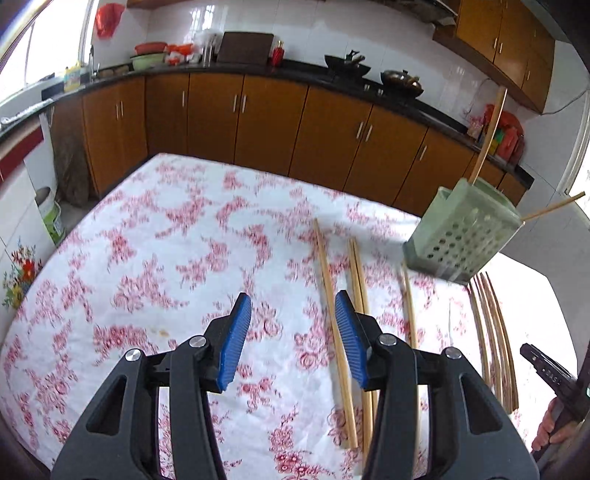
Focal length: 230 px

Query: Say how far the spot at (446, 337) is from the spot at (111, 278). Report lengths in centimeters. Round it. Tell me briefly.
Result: Straight-line distance, the spot at (446, 337) to the spot at (111, 278): 38cm.
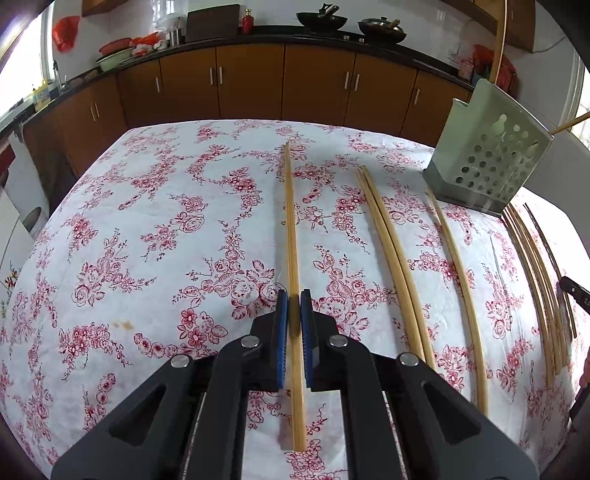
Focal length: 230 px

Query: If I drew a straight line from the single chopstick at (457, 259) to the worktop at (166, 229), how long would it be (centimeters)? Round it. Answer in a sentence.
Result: Taking depth into account, the single chopstick at (457, 259) and the worktop at (166, 229) are 24cm apart.
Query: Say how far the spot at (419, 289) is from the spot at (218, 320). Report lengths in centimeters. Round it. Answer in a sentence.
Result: The actual distance between the spot at (419, 289) and the spot at (218, 320) is close to 13cm.
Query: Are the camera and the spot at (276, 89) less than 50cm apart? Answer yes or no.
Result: No.
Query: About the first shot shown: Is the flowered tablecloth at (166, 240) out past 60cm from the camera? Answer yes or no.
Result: No.
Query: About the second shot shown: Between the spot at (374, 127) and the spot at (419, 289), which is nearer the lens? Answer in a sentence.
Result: Of the spot at (419, 289) and the spot at (374, 127), the one in front from the camera's view is the spot at (419, 289).
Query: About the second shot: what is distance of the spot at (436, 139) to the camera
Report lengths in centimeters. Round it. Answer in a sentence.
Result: The spot at (436, 139) lies at roughly 121cm from the camera.
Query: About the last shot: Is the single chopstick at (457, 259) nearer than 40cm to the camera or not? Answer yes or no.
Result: Yes.
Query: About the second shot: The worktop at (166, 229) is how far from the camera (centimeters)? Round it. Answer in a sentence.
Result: The z-distance from the camera to the worktop at (166, 229) is 16cm.
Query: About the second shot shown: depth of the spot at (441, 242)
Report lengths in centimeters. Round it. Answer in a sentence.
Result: Seen from the camera, the spot at (441, 242) lies at a depth of 17cm.
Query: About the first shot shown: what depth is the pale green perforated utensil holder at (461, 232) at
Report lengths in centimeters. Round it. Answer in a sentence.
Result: The distance from the camera to the pale green perforated utensil holder at (461, 232) is 22cm.
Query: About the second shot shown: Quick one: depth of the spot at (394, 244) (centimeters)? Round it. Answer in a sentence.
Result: The spot at (394, 244) sits 16cm from the camera.
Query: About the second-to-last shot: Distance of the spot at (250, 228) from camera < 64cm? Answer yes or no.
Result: Yes.
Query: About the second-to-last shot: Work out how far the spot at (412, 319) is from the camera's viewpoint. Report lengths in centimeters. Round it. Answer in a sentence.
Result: The depth of the spot at (412, 319) is 22cm.
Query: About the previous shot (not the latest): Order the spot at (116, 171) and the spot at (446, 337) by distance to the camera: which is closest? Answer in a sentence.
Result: Of the spot at (116, 171) and the spot at (446, 337), the one in front from the camera's view is the spot at (446, 337).
